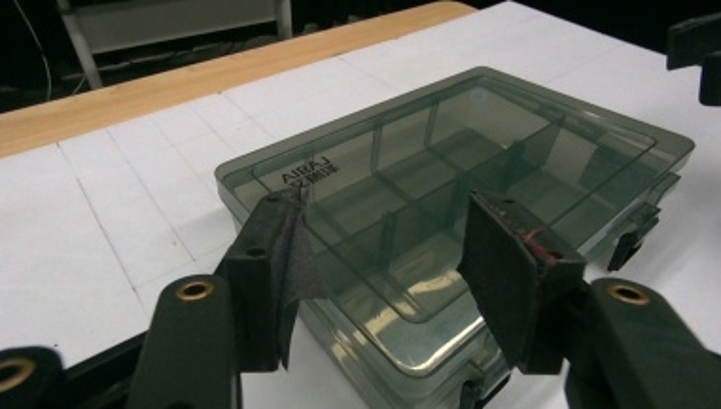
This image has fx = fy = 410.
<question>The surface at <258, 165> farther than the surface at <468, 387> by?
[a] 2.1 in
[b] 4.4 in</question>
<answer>[a] 2.1 in</answer>
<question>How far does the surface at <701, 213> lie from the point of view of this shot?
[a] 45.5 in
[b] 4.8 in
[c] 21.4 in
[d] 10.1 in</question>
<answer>[d] 10.1 in</answer>
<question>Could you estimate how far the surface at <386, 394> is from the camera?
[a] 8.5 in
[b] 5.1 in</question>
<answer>[b] 5.1 in</answer>
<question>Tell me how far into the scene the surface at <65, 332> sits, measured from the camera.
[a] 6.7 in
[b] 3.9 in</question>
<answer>[a] 6.7 in</answer>
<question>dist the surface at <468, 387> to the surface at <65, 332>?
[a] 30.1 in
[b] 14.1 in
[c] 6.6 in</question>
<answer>[c] 6.6 in</answer>
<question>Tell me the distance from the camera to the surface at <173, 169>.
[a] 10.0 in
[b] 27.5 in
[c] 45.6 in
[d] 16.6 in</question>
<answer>[a] 10.0 in</answer>
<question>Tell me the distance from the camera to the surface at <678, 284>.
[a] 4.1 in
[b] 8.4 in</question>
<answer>[b] 8.4 in</answer>
